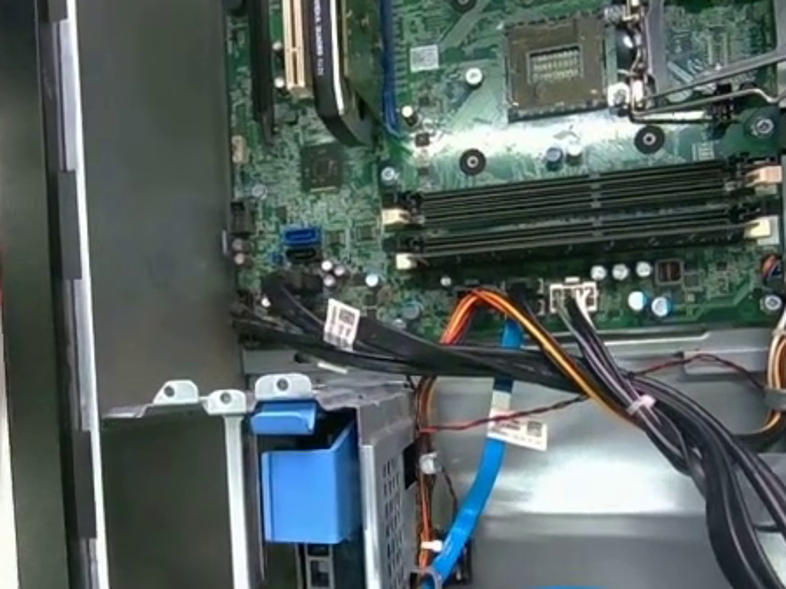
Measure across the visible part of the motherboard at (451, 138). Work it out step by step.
Real size ≈ 24.6 cm
Opposite edges: (231, 138), (783, 138)
Apparent size = 783 - 231 = 552 px
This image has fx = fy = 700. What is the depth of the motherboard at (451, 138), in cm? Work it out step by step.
Distance from the camera = focal length * real size / apparent size = 700 * 24.6 / 552 = 31.2 cm
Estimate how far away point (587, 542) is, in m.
0.325
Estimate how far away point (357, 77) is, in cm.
27.7
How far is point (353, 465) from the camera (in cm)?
20.5
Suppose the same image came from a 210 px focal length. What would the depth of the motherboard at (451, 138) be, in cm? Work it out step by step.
Distance from the camera = focal length * real size / apparent size = 210 * 24.6 / 552 = 9.4 cm
